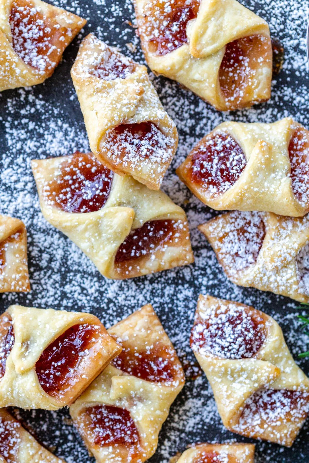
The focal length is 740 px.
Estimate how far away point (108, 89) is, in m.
0.270
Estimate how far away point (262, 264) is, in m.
0.283
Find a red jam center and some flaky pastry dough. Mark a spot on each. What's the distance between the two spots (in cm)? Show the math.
Red jam center: at (229, 334), depth ≈ 28.6 cm
Flaky pastry dough: at (118, 224), depth ≈ 27.5 cm
Offset in the image plane ≈ 6.0 cm
Depth offset = 28.6 − 27.5 = 1.1 cm
Distance = √(offset in the image plane² + depth offset²) = √(6.0² + 1.1²) = 6.1 cm
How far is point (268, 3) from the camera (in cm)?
29.3
